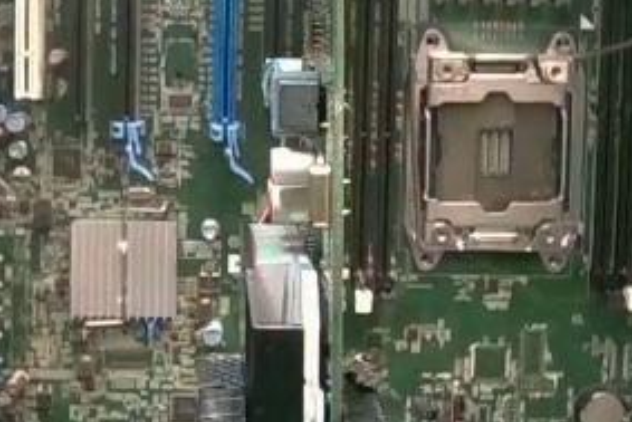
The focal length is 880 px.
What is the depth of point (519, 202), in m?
0.38
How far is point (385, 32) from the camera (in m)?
0.37
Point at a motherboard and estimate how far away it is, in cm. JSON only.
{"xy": [483, 45], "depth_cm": 37.6}
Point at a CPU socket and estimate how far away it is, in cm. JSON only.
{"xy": [494, 119], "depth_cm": 37.6}
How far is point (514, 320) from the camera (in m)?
0.38
